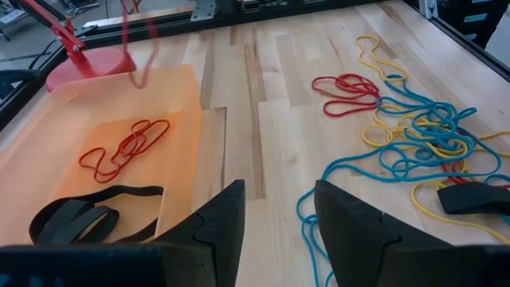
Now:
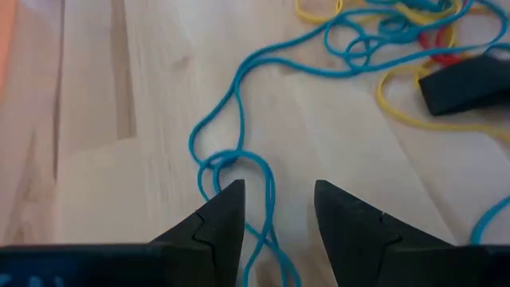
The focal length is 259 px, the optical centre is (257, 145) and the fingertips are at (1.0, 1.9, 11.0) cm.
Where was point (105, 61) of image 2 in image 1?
[248, 154]
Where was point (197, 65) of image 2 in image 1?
[301, 163]
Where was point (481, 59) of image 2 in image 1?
[481, 183]
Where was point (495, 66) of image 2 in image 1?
[489, 189]
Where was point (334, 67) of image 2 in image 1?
[384, 175]
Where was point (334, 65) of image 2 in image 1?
[384, 174]
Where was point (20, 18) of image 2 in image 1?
[203, 123]
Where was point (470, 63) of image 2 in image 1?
[473, 184]
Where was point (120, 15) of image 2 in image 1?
[257, 129]
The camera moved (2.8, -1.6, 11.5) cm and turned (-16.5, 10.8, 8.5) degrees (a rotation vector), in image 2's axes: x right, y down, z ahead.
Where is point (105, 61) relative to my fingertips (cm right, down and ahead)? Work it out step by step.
Match in image 1: (248, 154)
Lens distortion: small
With the camera's turn undone = (248, 154) rotated by (16.5, -10.8, -8.5) degrees = (193, 82)
Disparity in x = 193 − 105 = 88 px
Pixels from centre = 193 − 257 = -64 px
Depth = (focal length × move right − pixels from centre × move ahead) ÷ disparity = (259 × 2.8 − (-64) × 11.5) ÷ 88 = (725.2 − (-736)) ÷ 88 = 1461.2 ÷ 88 = 16.6 cm
Right of the camera = (x − centre x) × depth ÷ focal length = (105 − 257) × 16.6 ÷ 259 = -9.7 cm
Down from the camera = (y − centre y) × depth ÷ focal length = (61 − 145) × 16.6 ÷ 259 = -5.4 cm
Offset = (right, down, depth) − fingertips = (-9.7, -5.4, 16.6) − (1.0, 1.9, 11.0) = (-10.7, -7.3, 5.6) cm
Would closing now pinch that exact spot? no
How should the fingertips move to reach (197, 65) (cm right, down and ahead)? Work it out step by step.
Match in image 1: (301, 163)
Lens distortion: small
With the camera's turn undone = (301, 163) rotated by (16.5, -10.8, -8.5) degrees = (249, 85)
Disparity in x = 249 − 197 = 52 px
Pixels from centre = 249 − 257 = -8 px
Depth = (focal length × move right − pixels from centre × move ahead) ÷ disparity = (259 × 2.8 − (-8) × 11.5) ÷ 52 = (725.2 − (-92)) ÷ 52 = 817.2 ÷ 52 = 15.7 cm
Right of the camera = (x − centre x) × depth ÷ focal length = (197 − 257) × 15.7 ÷ 259 = -3.6 cm
Down from the camera = (y − centre y) × depth ÷ focal length = (65 − 145) × 15.7 ÷ 259 = -4.8 cm
Offset = (right, down, depth) − fingertips = (-3.6, -4.8, 15.7) − (1.0, 1.9, 11.0) = (-4.6, -6.7, 4.7) cm
Would closing now pinch that exact spot? no
